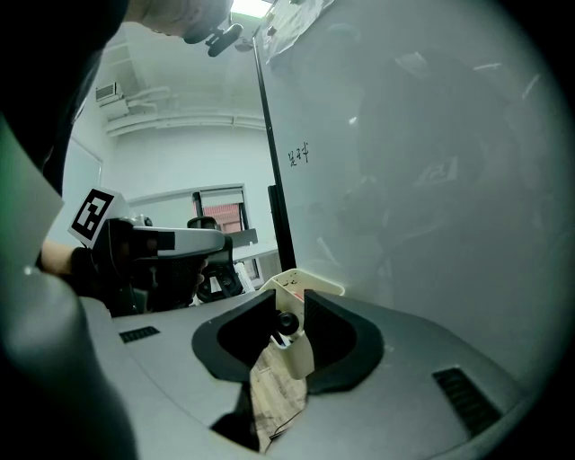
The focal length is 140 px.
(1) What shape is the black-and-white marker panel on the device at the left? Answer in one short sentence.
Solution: The marker panel is square.
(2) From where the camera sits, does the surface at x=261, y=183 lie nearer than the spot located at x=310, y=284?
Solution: No.
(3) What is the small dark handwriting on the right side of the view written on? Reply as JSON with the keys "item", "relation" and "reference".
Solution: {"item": "small dark handwriting", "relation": "on", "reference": "whiteboard"}
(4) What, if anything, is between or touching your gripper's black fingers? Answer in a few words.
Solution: A crumpled, cream-coloured piece of material.
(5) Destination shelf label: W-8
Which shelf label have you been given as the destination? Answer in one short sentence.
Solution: The destination shelf label is W-8.
